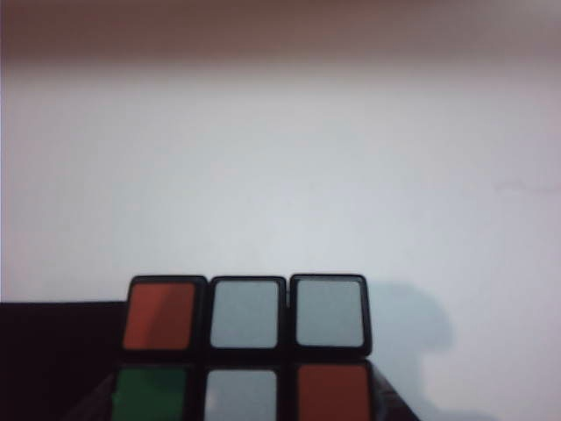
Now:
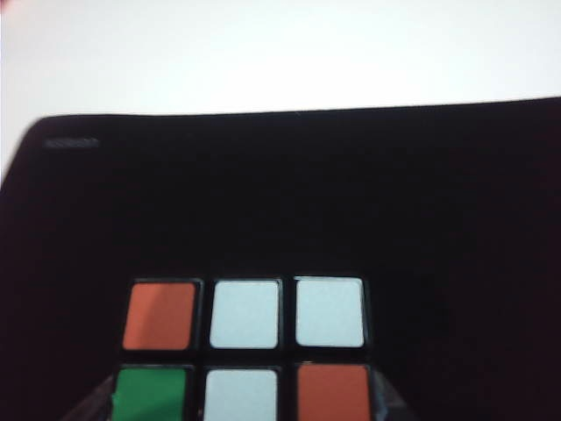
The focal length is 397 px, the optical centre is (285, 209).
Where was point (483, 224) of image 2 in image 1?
out of view
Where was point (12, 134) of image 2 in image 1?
out of view
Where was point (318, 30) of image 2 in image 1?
out of view
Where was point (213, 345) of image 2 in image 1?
moved
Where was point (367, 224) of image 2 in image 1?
out of view
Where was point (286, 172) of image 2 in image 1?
out of view
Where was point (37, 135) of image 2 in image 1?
out of view
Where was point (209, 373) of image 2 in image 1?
moved
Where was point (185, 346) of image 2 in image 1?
moved
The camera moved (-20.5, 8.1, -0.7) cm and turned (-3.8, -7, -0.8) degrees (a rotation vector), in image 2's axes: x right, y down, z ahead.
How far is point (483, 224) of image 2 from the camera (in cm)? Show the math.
Match in image 1: out of view, so can't triangulate
Estimated depth: about 18.4 cm
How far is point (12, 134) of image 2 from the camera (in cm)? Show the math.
Match in image 1: out of view, so can't triangulate
Estimated depth: about 26.9 cm
